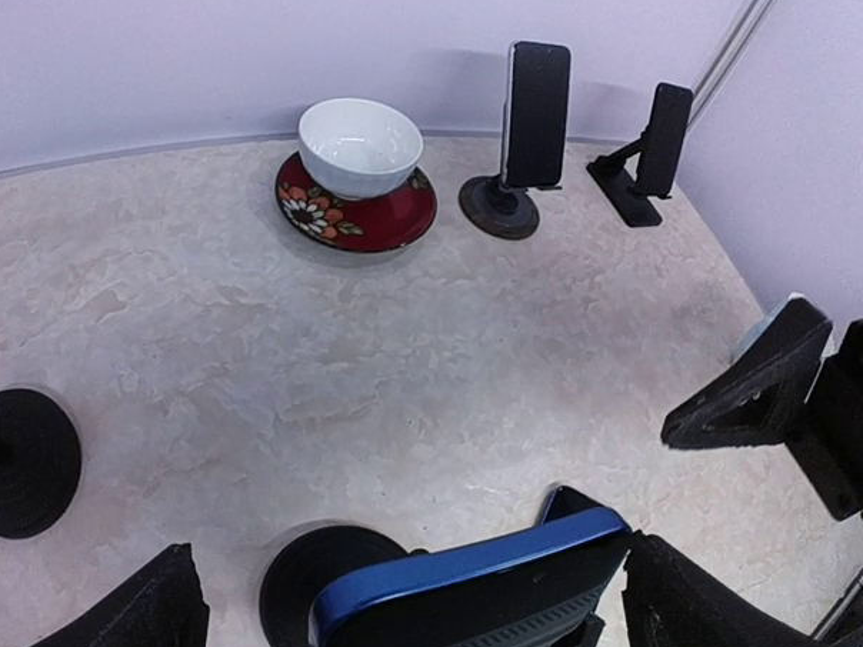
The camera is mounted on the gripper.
> Does the red saucer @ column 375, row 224 lie on the left-hand or right-hand side of the gripper?
left
> From this vantage point, how far off is the red saucer (m)? Leave out the unit.
0.475
